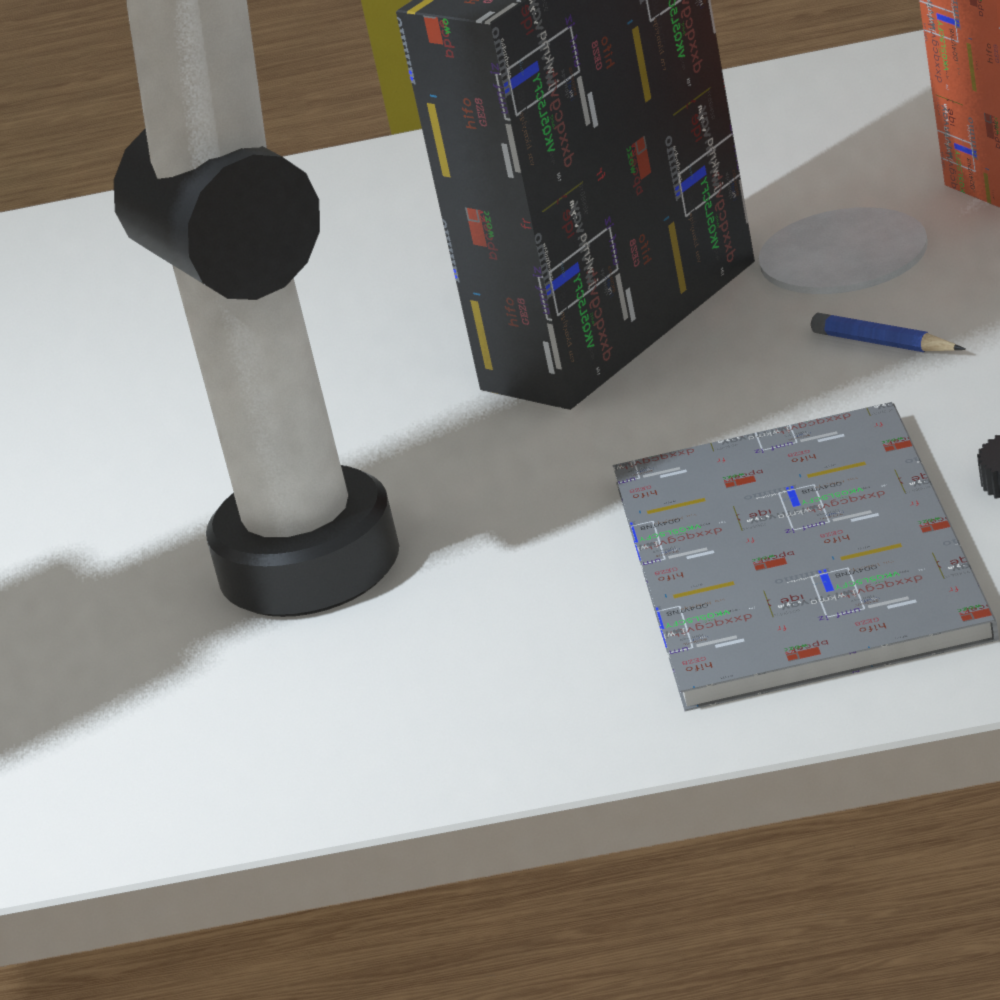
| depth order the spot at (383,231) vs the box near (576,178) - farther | the spot at (383,231) |
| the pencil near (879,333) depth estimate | 167 cm |
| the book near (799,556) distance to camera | 150 cm |
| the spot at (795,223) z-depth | 180 cm |
